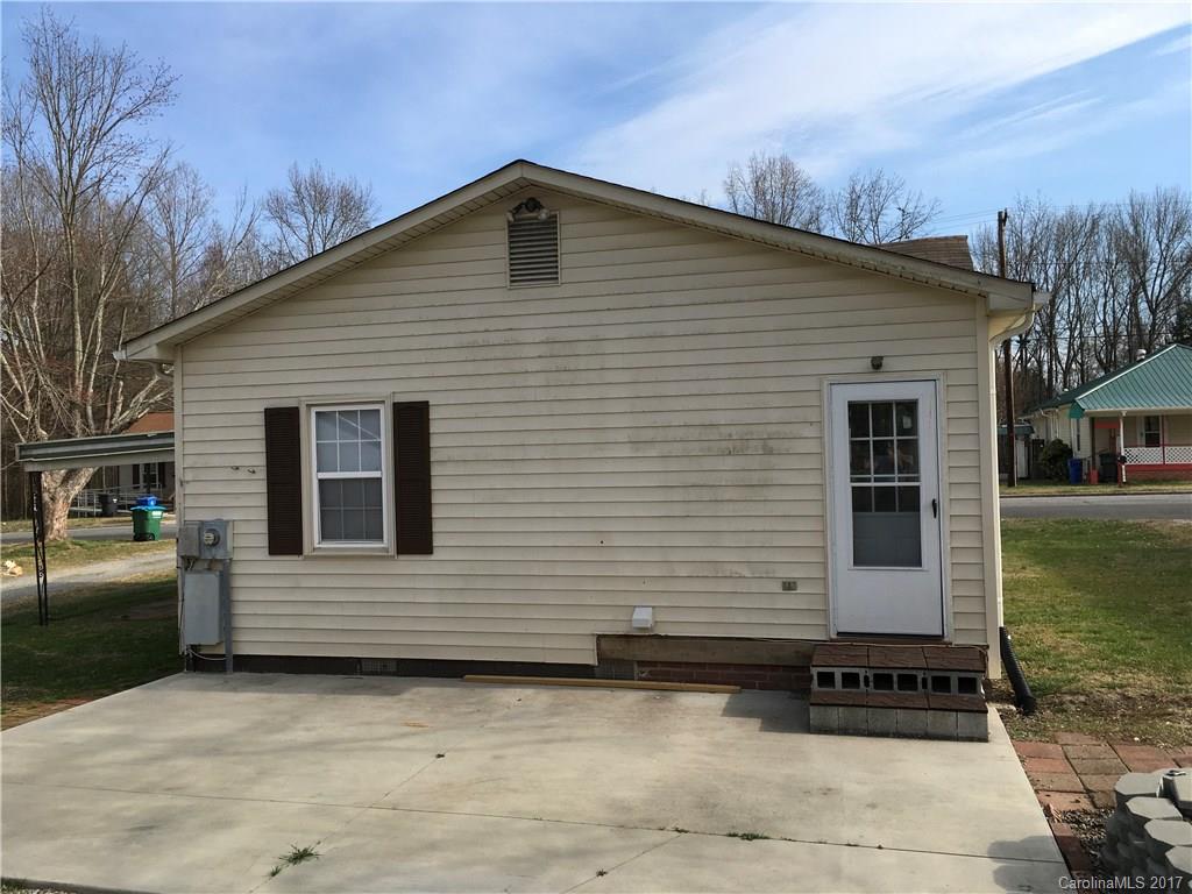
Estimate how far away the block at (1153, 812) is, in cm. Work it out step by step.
Edges: (1127, 821), (1180, 812)
Physical size ≈ 24.8 cm
Size in pixels = √((1180 - 1127)² + (821 - 812)²) = 54 px
Focal length ≈ 1000 px
Distance from the camera = focal length × physical size / size in pixels = 1000 × 24.8 / 54 = 459.3 cm
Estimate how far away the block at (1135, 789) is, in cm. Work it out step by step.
Edges: (1114, 793), (1162, 777)
Physical size ≈ 25.0 cm
Size in pixels = √((1162 - 1114)² + (793 - 777)²) = 51 px
Distance from the camera = focal length × physical size / size in pixels = 1000 × 25.0 / 51 = 490.2 cm
